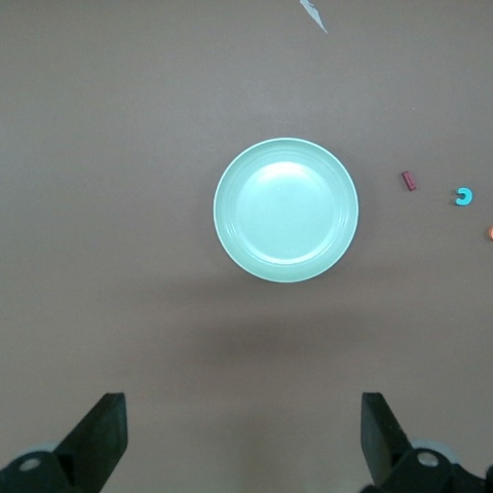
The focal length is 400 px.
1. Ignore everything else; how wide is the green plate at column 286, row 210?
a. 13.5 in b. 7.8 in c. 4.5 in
b
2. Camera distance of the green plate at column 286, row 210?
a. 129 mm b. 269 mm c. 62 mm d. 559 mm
d
